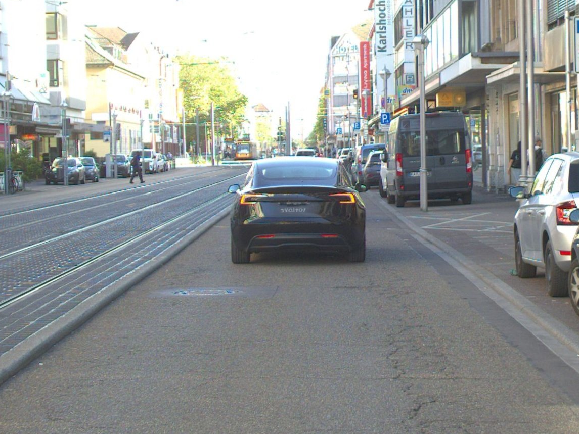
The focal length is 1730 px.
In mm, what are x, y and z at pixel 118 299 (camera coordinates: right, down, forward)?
(-1696, 809, 17246)

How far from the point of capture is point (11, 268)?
2242cm

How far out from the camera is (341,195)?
22.5 meters

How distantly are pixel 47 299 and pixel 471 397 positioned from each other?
23.8ft

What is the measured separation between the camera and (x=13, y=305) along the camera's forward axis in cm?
1703

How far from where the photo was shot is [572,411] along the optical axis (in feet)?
34.4

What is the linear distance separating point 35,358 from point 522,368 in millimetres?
3472

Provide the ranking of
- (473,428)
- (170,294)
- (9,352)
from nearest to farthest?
(473,428) → (9,352) → (170,294)

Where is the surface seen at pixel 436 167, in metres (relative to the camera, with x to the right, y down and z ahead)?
(3.67, -1.21, 43.05)

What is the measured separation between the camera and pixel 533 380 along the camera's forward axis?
11.8 meters

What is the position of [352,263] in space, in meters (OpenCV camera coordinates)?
(0.82, 0.61, 22.67)

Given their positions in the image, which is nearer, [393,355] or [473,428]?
[473,428]

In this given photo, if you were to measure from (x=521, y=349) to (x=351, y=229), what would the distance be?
897 centimetres

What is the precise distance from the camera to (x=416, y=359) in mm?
13028

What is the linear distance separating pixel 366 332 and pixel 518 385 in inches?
129

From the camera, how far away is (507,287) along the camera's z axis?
63.3 ft

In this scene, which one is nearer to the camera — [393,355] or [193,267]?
[393,355]

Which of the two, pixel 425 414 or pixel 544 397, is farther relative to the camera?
pixel 544 397

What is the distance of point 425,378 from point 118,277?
896cm

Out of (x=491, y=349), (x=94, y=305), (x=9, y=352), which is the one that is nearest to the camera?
(x=9, y=352)

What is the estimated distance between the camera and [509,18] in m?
57.4

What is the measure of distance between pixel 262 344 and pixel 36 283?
20.7 ft

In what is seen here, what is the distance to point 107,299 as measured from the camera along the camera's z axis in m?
17.3
